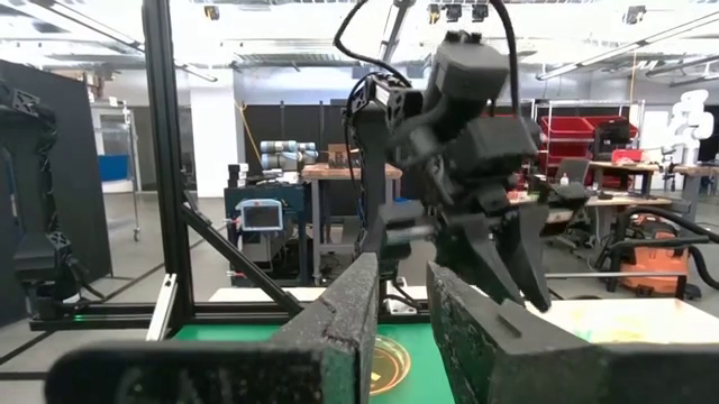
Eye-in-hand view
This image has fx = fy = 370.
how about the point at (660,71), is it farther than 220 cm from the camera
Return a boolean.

true

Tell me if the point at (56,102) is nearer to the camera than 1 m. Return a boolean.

false

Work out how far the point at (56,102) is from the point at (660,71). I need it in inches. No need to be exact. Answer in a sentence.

Measured in 3D, the distance from the point at (56,102) to the point at (660,71) is 255 in.

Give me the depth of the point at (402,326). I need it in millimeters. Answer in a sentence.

The camera is separated from the point at (402,326) by 648 mm.

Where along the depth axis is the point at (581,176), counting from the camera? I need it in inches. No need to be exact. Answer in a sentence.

The point at (581,176) appears at a camera distance of 128 in.

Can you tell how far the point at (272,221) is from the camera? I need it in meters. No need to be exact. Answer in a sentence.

The point at (272,221) sits 2.49 m from the camera.

